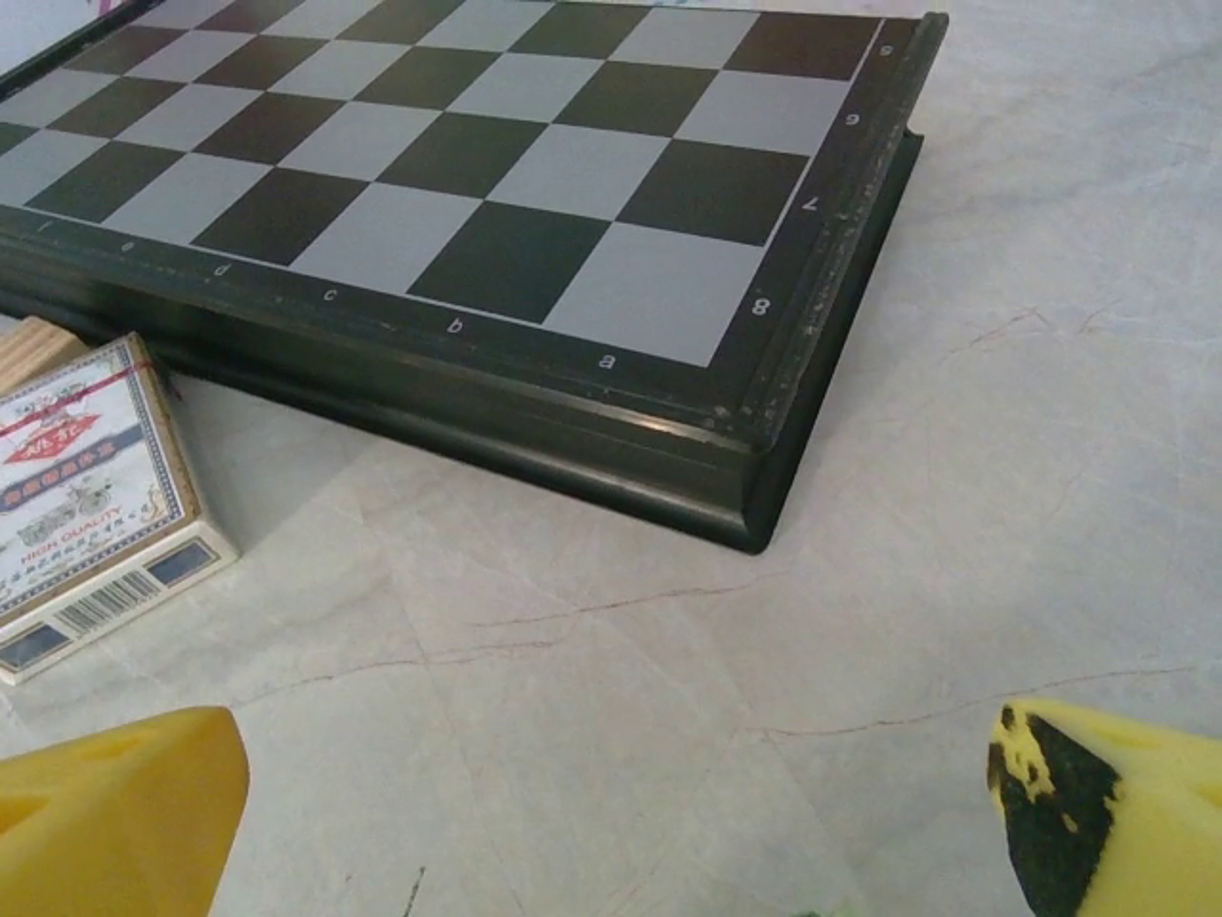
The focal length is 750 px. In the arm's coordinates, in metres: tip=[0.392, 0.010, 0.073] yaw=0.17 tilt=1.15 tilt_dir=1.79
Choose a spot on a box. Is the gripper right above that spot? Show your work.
Box: at (107, 530)
Going straight down, the gripper lands at: (653, 856)
Error right in the image ≈ -0.130 m
Error up in the image ≈ 0.072 m
Image right, in the arm's axes = (cos(yaw), sin(yaw)) = (cos(0.17), sin(0.17)) = (0.986, 0.169)
Image up, in the arm's axes = (-sin(yaw), cos(yaw)) = (-0.169, 0.986)
Move = error right * image right + error up * image up = -0.130 * (0.986, 0.169) + 0.072 * (-0.169, 0.986) = (-0.140, 0.049) m
New position = tip + move = (0.392, 0.010) + (-0.140, 0.049) = (0.252, 0.059) m
Length of the move = sqrt((-0.140)^2 + 0.049^2) = 0.148 m
Lined up (within 0.02 m)? 0.148 >= 0.02, so no
